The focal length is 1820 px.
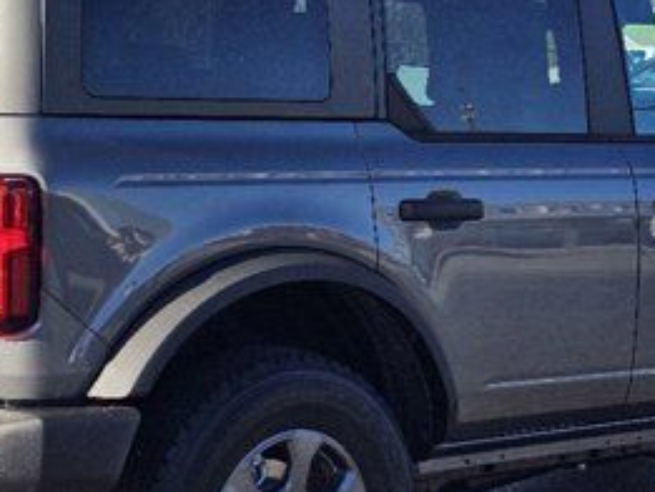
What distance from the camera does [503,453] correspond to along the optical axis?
5.02m

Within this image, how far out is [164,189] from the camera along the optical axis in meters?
4.20

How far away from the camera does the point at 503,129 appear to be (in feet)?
16.3

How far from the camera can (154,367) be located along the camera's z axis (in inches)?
163

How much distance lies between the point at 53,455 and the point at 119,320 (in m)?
0.34

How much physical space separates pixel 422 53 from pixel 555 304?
2.53ft

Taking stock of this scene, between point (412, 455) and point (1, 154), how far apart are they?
1513mm

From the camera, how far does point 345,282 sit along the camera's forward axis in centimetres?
449

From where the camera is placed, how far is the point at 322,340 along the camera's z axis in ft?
15.7

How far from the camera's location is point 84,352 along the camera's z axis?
4090mm

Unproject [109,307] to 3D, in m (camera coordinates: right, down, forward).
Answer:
(-0.49, 0.14, 4.12)

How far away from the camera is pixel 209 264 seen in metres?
4.29

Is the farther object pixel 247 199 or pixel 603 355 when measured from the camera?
pixel 603 355

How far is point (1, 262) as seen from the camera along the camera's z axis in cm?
399

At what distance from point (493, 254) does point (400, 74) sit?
0.54m

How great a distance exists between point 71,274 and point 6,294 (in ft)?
0.50

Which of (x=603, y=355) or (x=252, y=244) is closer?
(x=252, y=244)

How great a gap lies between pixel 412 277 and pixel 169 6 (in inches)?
36.2

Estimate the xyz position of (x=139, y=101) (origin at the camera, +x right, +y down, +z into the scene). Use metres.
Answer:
(-0.44, -0.34, 4.27)

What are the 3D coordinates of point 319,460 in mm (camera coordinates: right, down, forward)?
(-18, 531, 4518)
